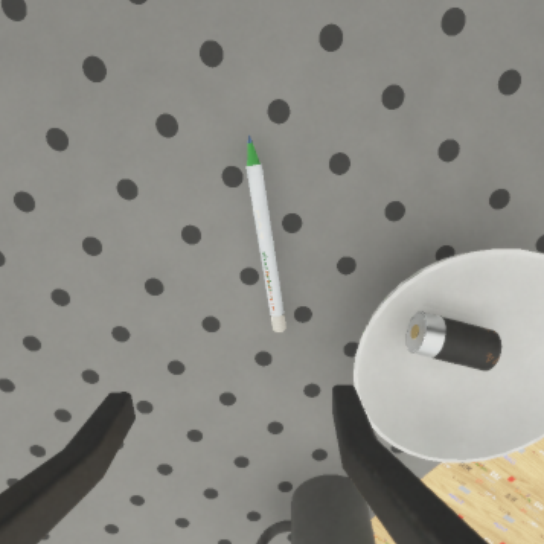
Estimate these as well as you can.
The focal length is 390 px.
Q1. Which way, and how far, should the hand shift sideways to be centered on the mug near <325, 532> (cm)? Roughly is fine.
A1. That's 5 centimeters right.

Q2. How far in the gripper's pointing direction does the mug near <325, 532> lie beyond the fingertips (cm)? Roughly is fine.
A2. Roughly 13 centimeters.

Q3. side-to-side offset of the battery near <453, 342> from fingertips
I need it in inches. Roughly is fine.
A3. Something like 5 inches right.

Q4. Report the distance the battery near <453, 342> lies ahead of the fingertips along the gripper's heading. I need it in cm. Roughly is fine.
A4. That'd be 15 centimeters.

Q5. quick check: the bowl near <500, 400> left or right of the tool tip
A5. That's right.

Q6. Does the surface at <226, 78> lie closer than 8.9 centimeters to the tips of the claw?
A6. No.

